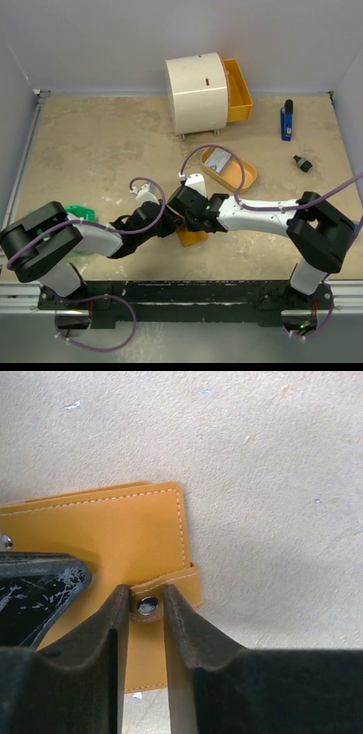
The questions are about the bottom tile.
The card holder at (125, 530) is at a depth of 14.5 centimeters.
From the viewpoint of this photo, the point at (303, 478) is 15.5 centimeters away.
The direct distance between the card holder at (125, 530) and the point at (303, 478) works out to 8.4 centimeters.
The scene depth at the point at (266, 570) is 16.7 centimeters.
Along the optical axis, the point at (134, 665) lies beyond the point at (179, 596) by 3.9 centimeters.
